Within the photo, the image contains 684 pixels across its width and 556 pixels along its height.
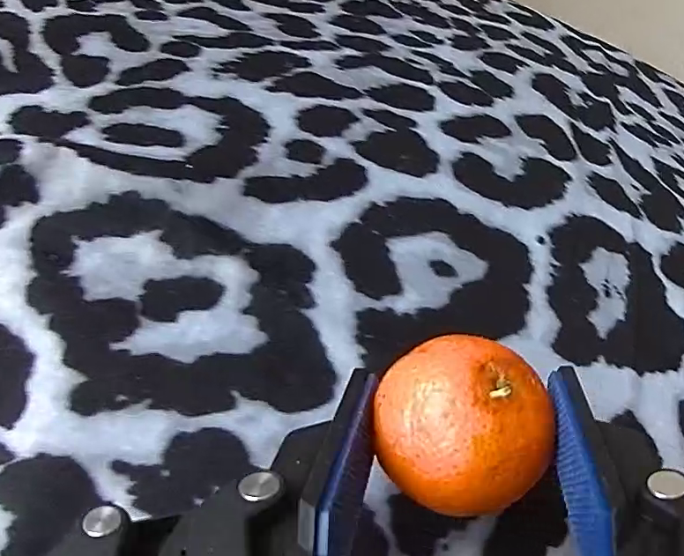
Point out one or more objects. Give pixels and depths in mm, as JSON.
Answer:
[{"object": "leopard-print bed cover", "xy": [204, 190], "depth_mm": 176}]

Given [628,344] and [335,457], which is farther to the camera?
[628,344]

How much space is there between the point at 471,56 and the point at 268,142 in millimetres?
158

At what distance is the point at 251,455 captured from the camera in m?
0.132

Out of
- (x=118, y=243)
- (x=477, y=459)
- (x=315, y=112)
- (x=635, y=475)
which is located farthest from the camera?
(x=315, y=112)

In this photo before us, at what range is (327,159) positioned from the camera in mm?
204

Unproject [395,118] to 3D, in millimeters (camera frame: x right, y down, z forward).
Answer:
(22, -70, 232)

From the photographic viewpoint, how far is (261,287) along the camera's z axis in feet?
0.537

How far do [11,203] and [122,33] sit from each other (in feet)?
0.360

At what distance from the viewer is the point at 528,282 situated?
7.39 inches

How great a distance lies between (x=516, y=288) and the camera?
18.5cm

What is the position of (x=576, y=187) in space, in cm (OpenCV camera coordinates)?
(10.6, -4.2, 23.0)

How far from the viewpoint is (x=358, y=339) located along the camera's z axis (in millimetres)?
160

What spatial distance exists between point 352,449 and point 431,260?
3.96 inches

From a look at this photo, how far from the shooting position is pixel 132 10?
236 mm

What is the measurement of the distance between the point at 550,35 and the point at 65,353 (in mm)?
368

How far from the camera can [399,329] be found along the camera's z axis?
165mm

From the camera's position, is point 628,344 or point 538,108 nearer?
point 628,344
